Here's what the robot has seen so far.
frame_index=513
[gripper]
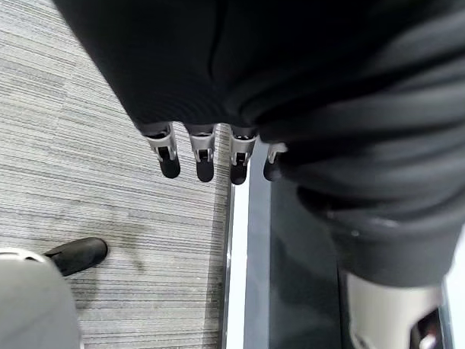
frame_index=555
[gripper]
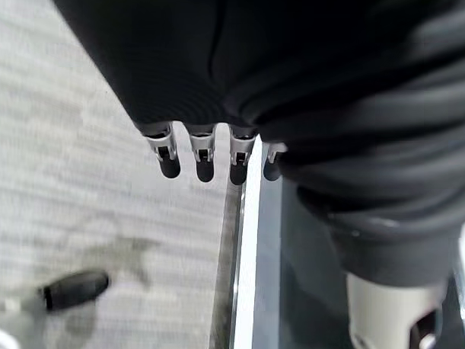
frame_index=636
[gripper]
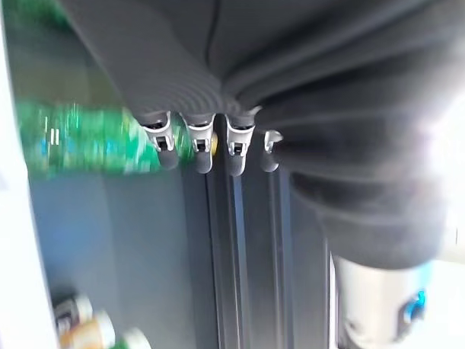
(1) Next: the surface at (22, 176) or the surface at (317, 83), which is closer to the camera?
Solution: the surface at (317, 83)
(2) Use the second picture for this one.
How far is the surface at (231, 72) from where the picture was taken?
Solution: approximately 6.7 cm
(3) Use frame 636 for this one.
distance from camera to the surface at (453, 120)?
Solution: approximately 4.9 cm
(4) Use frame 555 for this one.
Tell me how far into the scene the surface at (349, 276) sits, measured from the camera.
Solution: approximately 8.7 cm
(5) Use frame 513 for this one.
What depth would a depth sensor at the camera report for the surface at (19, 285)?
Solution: approximately 16.6 cm
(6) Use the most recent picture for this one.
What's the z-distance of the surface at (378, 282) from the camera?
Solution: approximately 9.5 cm
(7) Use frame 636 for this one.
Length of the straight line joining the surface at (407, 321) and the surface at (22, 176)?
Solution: approximately 22.8 cm
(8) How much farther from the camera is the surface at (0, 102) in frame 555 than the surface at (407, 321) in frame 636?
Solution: 41.9 cm
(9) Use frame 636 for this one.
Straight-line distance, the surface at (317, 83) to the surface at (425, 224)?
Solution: approximately 4.6 cm
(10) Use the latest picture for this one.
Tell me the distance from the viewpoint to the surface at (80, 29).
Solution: approximately 5.9 cm
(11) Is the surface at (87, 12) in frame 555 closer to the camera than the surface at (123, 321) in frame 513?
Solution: yes
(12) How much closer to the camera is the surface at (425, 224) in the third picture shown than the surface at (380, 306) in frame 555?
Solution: 2.5 cm
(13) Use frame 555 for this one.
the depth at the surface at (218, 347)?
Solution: approximately 61.9 cm
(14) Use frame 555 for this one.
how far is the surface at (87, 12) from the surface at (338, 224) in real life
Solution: approximately 8.7 cm
